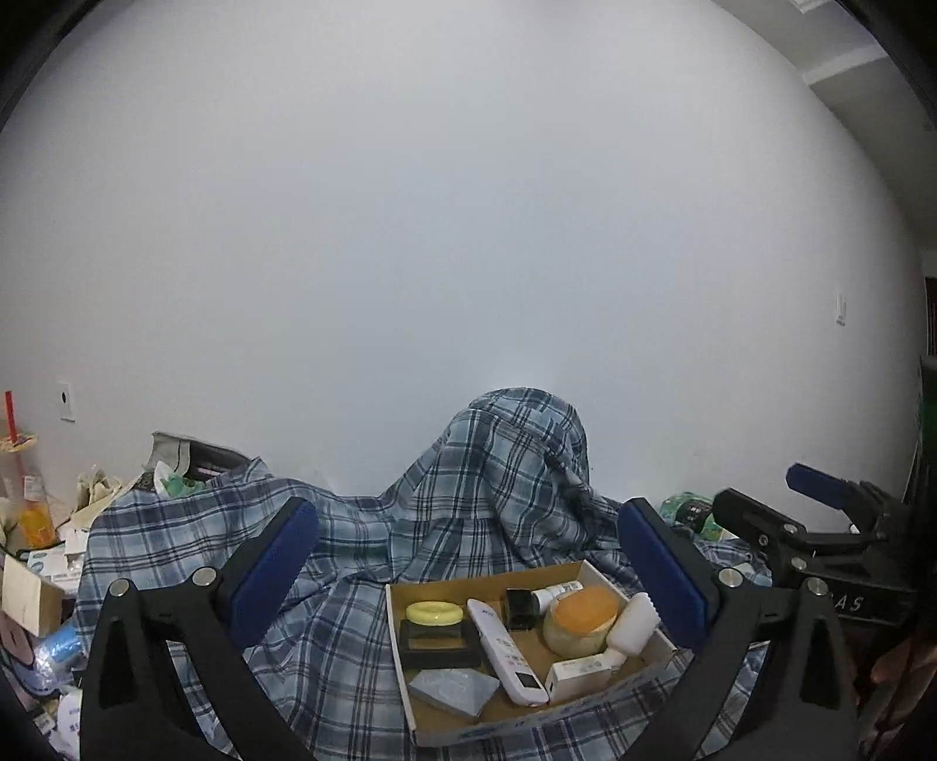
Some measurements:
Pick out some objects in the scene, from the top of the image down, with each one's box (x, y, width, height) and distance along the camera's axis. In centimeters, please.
- blue plaid cloth: [75, 389, 688, 372]; 38.7 cm
- white plastic bottle: [531, 581, 52, 35]; 33.7 cm
- round jar with orange lid: [543, 587, 77, 72]; 26.7 cm
- white plastic bottle: [601, 592, 59, 78]; 24.9 cm
- white remote control: [467, 599, 82, 107]; 22.1 cm
- yellow oval object: [405, 601, 58, 25]; 30.3 cm
- small white box: [545, 655, 69, 48]; 20.9 cm

